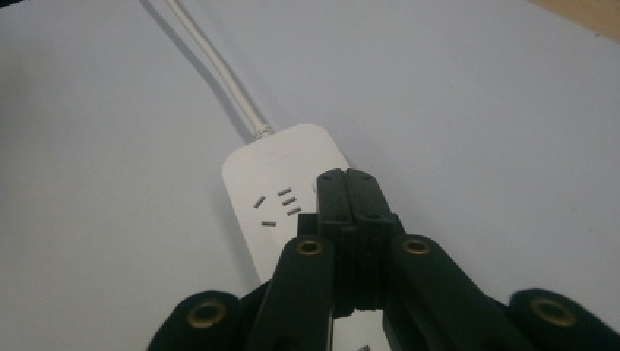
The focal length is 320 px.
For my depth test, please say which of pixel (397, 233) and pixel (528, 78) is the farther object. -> pixel (528, 78)
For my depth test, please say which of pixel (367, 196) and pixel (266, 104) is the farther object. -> pixel (266, 104)
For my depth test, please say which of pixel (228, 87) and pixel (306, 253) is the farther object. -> pixel (228, 87)
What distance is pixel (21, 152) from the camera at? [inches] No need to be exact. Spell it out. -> nine inches
